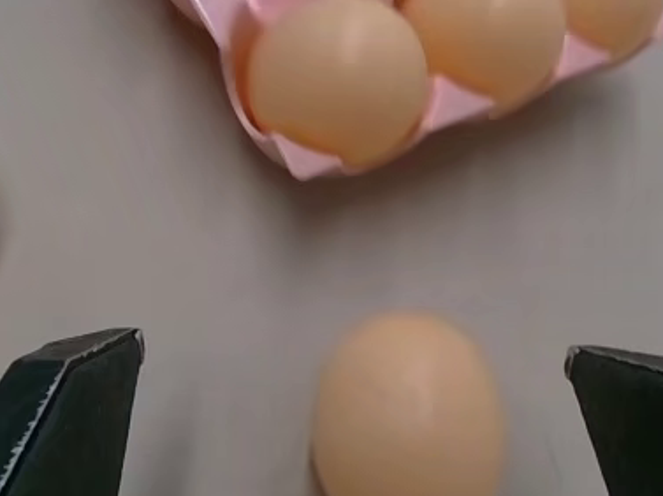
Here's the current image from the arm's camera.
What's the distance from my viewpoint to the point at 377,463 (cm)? Its depth is about 11.9 cm.
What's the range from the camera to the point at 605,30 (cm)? About 19.7 cm.
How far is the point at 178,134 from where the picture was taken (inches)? It's about 7.0 in away.
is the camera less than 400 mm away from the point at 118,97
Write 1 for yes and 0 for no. 1
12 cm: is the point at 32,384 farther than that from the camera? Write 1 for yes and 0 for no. 0
